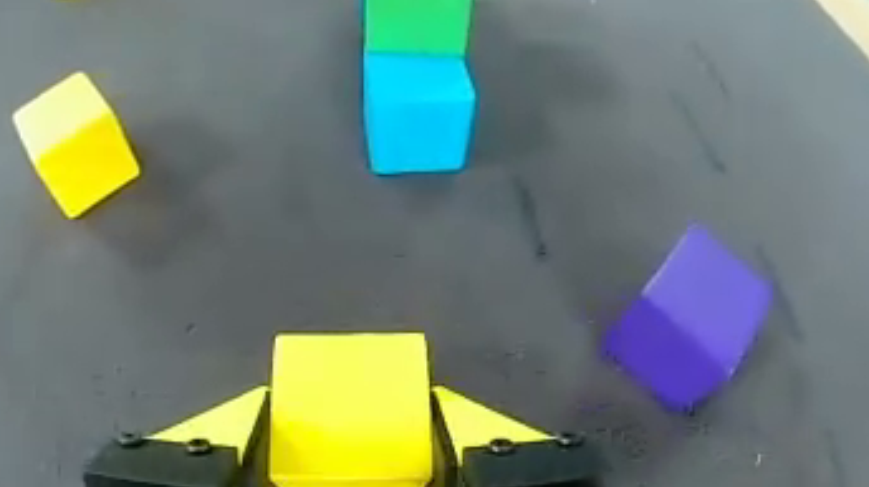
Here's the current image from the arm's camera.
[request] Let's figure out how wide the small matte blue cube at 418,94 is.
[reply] 3.2 centimetres
